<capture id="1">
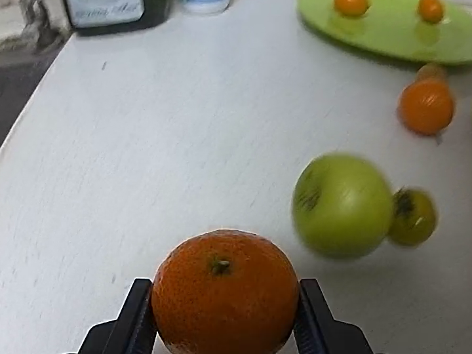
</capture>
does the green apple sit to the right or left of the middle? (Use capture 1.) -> Right
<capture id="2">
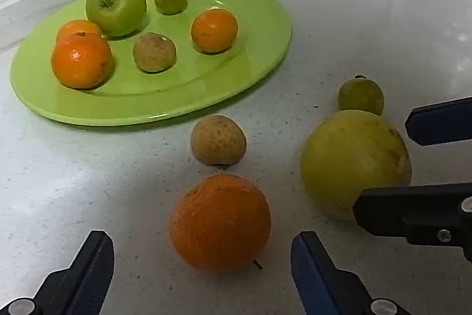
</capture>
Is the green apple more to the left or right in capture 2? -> Left
